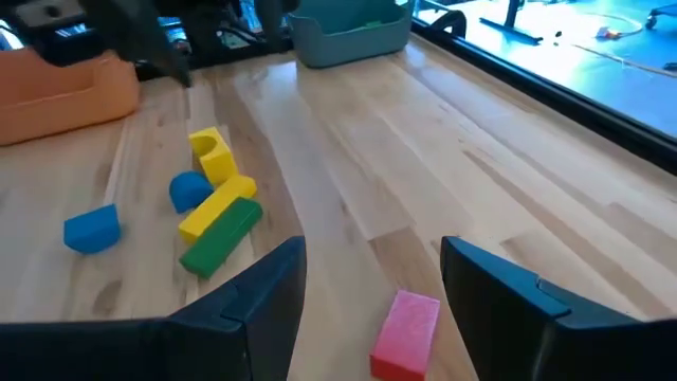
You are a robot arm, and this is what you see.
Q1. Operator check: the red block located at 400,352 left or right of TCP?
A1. right

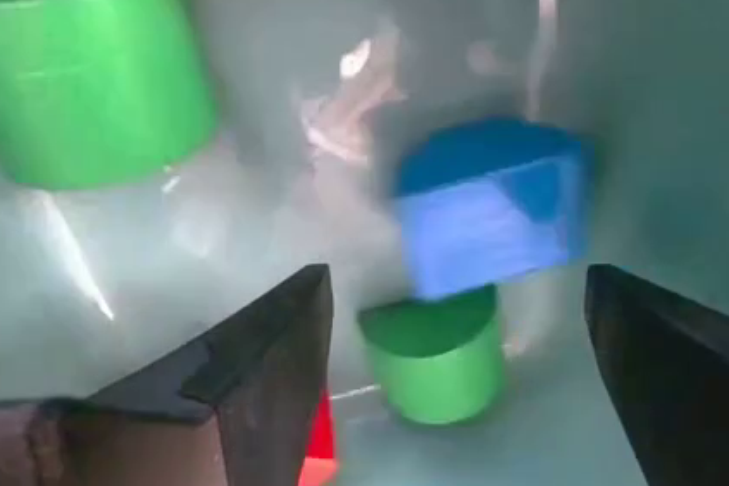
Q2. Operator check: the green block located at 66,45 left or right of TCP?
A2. left

